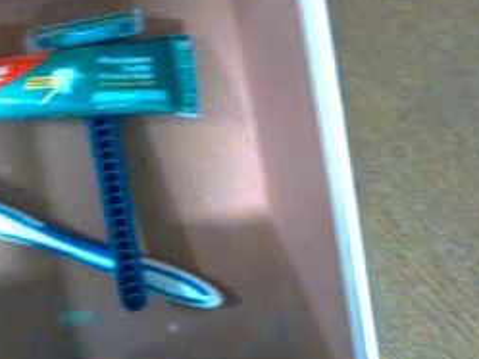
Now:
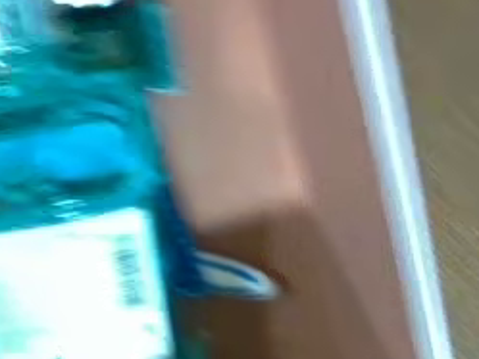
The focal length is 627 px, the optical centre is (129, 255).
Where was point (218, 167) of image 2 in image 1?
[194, 179]
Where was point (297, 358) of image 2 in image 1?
[253, 354]
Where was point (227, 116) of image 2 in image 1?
[206, 133]
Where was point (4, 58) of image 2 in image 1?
moved
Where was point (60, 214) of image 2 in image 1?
moved
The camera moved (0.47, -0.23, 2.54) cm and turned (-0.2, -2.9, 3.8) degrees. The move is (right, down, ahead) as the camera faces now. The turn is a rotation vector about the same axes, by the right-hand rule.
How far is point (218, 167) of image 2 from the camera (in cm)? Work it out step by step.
Match in image 1: (194, 179)
Lens distortion: small
Without the rotation = (194, 179) rotated by (0.2, 2.9, -3.8) degrees = (221, 171)
Disparity in y = 171 - 167 = 4 px, too small to triangulate
Estimated depth ≈ 23.2 cm
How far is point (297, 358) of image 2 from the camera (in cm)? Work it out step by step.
Match in image 1: (253, 354)
Lens distortion: small
Without the rotation = (253, 354) rotated by (0.2, 2.9, -3.8) degrees = (293, 343)
Disparity in y = 343 - 358 = -15 px
Pixels from centre = 343 - 255 = 88 px
Depth = (focal length · move down - pixels from centre · move ahead) / disparity = (627 · (-0.23) - 88 · 2.54) / (-15) = (-144.21 - 223.52) / (-15) = -367.73 / (-15) = 24.5 cm
